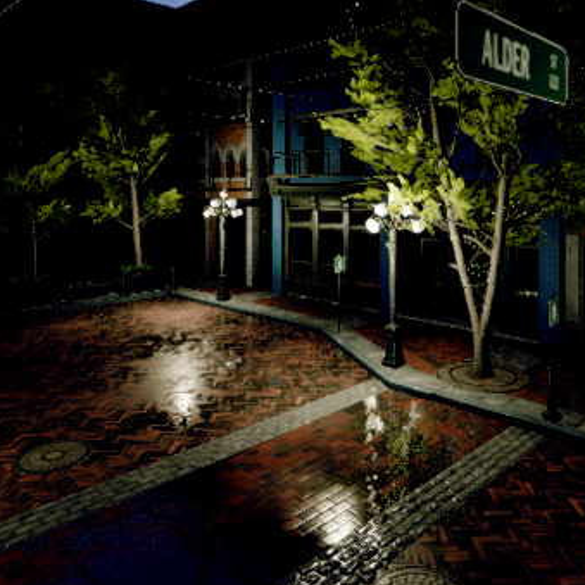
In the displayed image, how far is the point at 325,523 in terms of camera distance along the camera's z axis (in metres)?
6.95

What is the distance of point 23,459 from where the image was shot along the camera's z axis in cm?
892

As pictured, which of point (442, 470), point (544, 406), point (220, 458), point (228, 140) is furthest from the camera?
point (228, 140)

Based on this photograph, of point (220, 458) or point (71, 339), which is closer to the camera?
point (220, 458)

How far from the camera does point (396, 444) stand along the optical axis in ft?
28.8

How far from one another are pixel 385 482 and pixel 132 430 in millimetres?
4286

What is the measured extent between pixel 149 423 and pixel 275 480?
2962mm

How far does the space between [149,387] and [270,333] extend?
174 inches

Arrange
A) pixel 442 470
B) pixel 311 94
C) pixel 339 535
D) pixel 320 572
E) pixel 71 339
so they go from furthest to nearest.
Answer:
pixel 311 94 → pixel 71 339 → pixel 442 470 → pixel 339 535 → pixel 320 572

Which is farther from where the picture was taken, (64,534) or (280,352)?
(280,352)

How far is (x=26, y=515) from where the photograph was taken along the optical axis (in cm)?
752

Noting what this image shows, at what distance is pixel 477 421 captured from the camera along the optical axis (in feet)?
30.9

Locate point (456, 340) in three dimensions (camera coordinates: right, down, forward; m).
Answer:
(4.13, 1.13, 13.81)

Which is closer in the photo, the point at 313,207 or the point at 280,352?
the point at 280,352

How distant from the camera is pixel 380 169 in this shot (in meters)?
12.8

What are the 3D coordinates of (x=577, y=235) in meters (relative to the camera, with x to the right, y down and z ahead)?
(6.72, -1.34, 12.32)

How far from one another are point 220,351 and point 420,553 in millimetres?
8382

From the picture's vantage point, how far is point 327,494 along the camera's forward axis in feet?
24.8

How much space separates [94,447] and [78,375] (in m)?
3.75

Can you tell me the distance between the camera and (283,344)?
14445 millimetres

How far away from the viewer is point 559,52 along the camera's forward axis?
13.4ft

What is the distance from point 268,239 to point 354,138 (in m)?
11.6

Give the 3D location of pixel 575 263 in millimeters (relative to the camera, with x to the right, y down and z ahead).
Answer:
(6706, -698, 12472)
